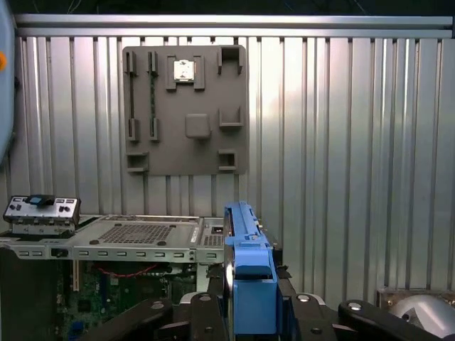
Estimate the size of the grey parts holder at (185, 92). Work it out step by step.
True span ≈ 21.5 cm
Edge pixels: (184, 46), (187, 174)
Span in the image = √((187 − 184)² + (174 − 46)²) = 128 px
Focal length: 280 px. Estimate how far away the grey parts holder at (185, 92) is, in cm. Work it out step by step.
Distance from the camera = focal length × true span / span in the image = 280 × 21.5 / 128 = 47.0 cm
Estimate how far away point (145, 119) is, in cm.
47.3
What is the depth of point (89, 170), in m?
0.49
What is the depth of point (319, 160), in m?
0.49
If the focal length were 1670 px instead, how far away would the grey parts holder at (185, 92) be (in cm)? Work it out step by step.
Distance from the camera = focal length × true span / span in the image = 1670 × 21.5 / 128 = 280.5 cm
